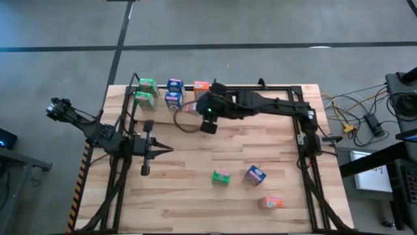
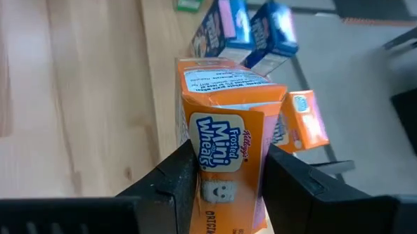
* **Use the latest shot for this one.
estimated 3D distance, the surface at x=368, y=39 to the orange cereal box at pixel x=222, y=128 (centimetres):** 285.3
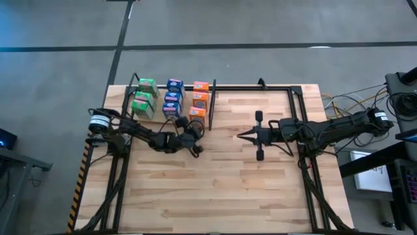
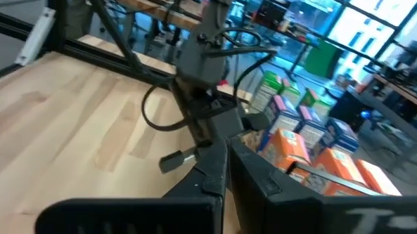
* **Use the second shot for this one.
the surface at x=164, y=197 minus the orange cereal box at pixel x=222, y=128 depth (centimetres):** -2.7
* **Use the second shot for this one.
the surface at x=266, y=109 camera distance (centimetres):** 8.5
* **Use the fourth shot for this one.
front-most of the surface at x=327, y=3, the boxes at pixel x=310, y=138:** boxes at pixel x=310, y=138
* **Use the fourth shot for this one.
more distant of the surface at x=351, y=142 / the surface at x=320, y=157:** surface at x=351, y=142
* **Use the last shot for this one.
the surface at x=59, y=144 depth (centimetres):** 37.8
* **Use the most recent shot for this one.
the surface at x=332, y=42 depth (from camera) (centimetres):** 390.2
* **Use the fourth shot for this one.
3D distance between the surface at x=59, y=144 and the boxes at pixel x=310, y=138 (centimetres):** 43.2
